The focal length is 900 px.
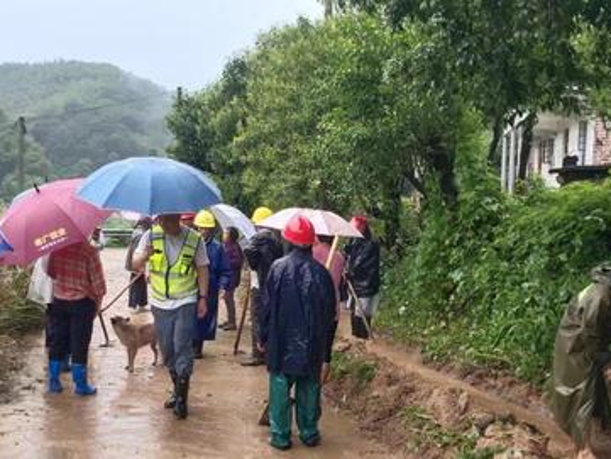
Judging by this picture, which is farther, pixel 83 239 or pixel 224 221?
pixel 224 221

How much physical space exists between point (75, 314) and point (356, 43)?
5.97 m

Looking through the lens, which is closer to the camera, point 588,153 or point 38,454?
point 38,454

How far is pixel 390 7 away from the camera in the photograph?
7293 mm

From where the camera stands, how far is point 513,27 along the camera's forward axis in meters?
6.49

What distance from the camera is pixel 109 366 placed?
31.4 ft

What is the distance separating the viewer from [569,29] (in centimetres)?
663

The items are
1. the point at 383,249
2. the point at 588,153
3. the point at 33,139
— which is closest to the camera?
the point at 383,249

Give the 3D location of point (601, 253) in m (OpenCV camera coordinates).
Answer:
(2.64, 0.21, 8.21)

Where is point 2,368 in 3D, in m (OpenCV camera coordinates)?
(-2.99, 1.37, 8.77)

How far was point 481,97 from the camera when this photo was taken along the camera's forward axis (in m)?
7.39

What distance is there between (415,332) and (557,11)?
560 cm

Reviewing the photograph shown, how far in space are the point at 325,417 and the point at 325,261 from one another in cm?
152

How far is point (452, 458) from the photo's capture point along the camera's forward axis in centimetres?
631

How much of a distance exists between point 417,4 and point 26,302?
21.8 ft

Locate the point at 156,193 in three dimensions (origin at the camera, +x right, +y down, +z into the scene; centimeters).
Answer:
(-114, -27, 686)

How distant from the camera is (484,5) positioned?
21.5ft

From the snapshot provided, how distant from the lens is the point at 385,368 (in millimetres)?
8820

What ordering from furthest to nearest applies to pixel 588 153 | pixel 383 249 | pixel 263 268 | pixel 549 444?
pixel 588 153
pixel 383 249
pixel 263 268
pixel 549 444

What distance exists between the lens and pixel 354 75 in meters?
11.8

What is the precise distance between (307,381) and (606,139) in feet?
52.5

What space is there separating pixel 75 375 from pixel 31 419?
0.78 metres
